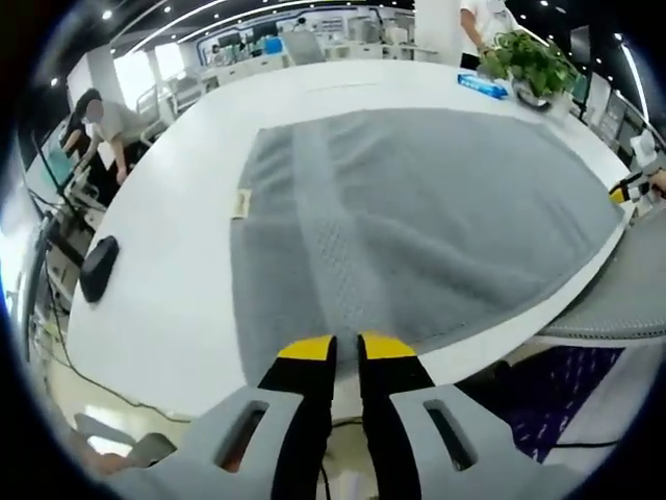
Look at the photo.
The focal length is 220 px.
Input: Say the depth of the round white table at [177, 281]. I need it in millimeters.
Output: 151 mm
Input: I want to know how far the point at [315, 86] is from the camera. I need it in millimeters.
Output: 454 mm
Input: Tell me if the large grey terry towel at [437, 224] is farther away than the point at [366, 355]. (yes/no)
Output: yes
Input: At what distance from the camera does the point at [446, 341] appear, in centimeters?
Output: 11.4 cm
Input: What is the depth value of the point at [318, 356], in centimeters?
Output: 8.5 cm
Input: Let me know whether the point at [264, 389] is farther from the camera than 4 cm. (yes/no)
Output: yes
